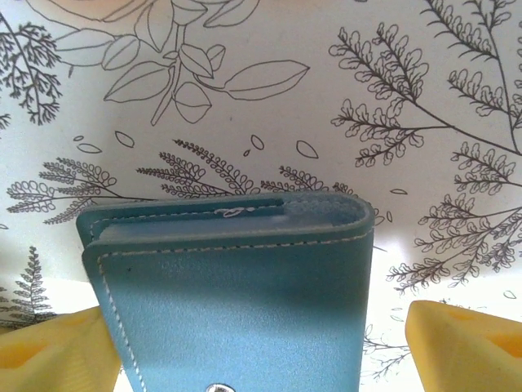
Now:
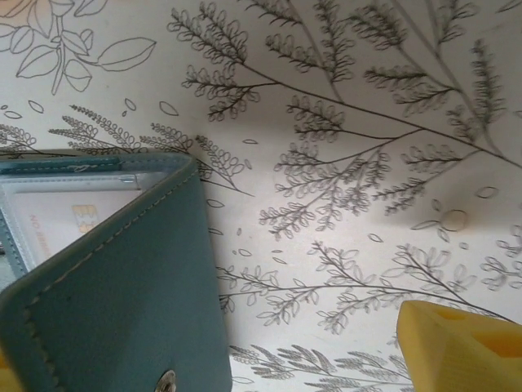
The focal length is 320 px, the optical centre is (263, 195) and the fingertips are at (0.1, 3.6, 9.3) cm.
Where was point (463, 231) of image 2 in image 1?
out of view
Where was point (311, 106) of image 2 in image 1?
[481, 155]
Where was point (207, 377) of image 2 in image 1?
out of view
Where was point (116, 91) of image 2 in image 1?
[241, 124]
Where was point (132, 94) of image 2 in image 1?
[263, 129]
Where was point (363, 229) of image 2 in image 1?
[499, 286]
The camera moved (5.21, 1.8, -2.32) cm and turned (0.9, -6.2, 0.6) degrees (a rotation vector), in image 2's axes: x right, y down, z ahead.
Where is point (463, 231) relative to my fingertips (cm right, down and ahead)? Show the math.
Same point in image 1: out of view, so can't triangulate
Estimated depth ≈ 11.4 cm
Right of the camera = (x - centre x) · depth / focal length = (463 - 263) · 11.4 / 320 = 7.1 cm
Down from the camera = (y - centre y) · depth / focal length = (231 - 195) · 11.4 / 320 = 1.3 cm
Offset = (right, down, depth) - fingertips = (7.1, 1.3, 11.4) - (0.1, 3.6, 9.3) = (7.0, -2.3, 2.1) cm
Between the fingers? no
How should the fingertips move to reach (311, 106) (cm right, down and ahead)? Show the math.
Same point in image 1: (481, 155)
Lens distortion: small
Corrected for the turn = (481, 155) rotated by (-0.9, 6.2, -0.6) degrees = (535, 154)
Shift in x = 535 - 311 = 224 px
Pixels from centre = 535 - 263 = 272 px
Depth = (focal length · move right - pixels from centre · move ahead) / shift = (320 · 5.21 - 272 · (-2.32)) / 224 = (1667.2 - (-631.04)) / 224 = 2298.24 / 224 = 10.3 cm
Right of the camera = (x - centre x) · depth / focal length = (311 - 263) · 10.3 / 320 = 1.5 cm
Down from the camera = (y - centre y) · depth / focal length = (106 - 195) · 10.3 / 320 = -2.9 cm
Offset = (right, down, depth) - fingertips = (1.5, -2.9, 10.3) - (0.1, 3.6, 9.3) = (1.4, -6.5, 1.0) cm
Between the fingers? no
